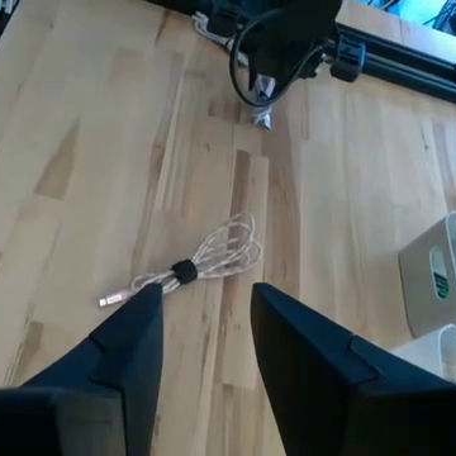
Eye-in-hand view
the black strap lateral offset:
left by 0.1 cm
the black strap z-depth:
41.2 cm
